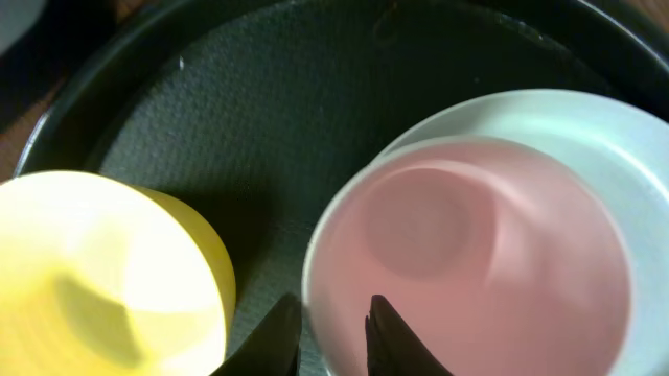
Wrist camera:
Tell me how far into the scene the spot at (422, 303) sits, measured from the camera. Give it in cm. Tell me briefly.
Answer:
Estimated at 16.2 cm.
the depth at the spot at (113, 349)? Give it in cm. Tell me briefly.
Answer:
Roughly 17.4 cm from the viewpoint.
What's the 3D distance the spot at (406, 146) to the spot at (661, 245)? Give it in cm. Tell me briefly.
Answer:
Somewhere around 12.7 cm.
Next, the distance between the spot at (606, 266) and the spot at (638, 309). Give it in cm. Tell me briefly.
Answer:
It's about 2.5 cm.
please estimate depth for the spot at (606, 266)
Give it in cm. Tell me briefly.
Answer:
Its depth is about 15.7 cm.
Let me know whether the spot at (661, 245) is farther from the camera than 8 cm.
Answer:
Yes.
